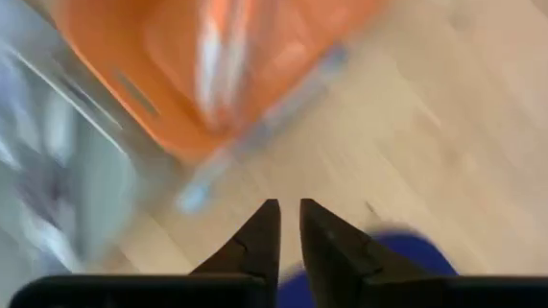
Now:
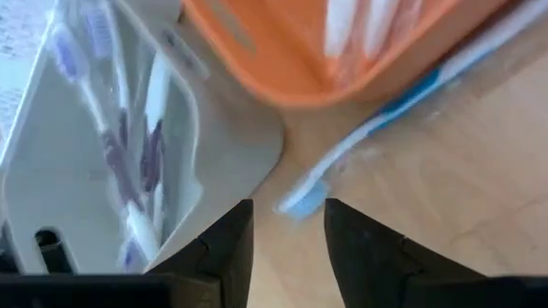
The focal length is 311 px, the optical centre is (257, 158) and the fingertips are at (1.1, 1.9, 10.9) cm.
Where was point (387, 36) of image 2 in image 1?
[237, 97]
